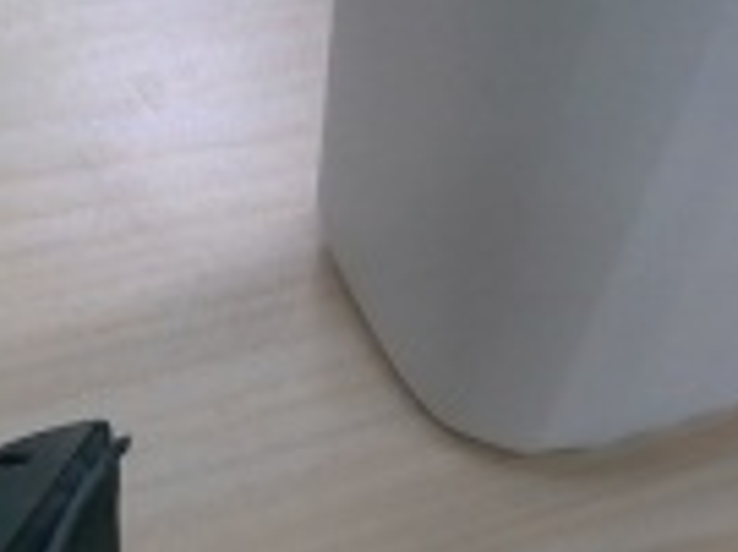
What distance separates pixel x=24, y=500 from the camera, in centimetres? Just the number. 8.4
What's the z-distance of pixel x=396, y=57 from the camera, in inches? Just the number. 6.0
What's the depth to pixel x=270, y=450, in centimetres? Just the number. 17.1
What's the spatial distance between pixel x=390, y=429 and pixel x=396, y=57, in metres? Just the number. 0.055
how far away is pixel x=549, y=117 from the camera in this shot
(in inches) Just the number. 5.2
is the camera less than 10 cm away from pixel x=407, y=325 No.
